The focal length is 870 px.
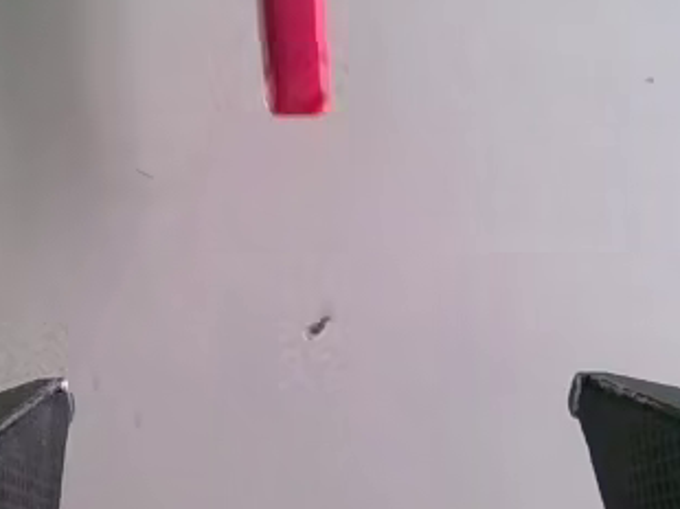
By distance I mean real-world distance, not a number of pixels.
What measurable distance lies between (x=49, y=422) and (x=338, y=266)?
98mm

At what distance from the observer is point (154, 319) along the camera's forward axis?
161 mm

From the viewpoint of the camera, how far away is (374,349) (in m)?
0.174

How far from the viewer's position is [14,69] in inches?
6.58

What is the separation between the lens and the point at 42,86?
16.8 centimetres

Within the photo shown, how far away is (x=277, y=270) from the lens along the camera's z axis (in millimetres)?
175

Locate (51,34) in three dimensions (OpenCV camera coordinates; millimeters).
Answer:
(-58, -44, 173)

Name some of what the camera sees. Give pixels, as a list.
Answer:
- cap [290, 7]

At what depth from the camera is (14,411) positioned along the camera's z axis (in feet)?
0.250

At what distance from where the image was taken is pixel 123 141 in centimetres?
17.1

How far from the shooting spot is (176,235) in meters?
0.169

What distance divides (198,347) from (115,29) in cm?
6.8

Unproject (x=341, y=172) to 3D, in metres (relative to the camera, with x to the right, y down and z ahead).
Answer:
(0.000, -0.017, 0.187)
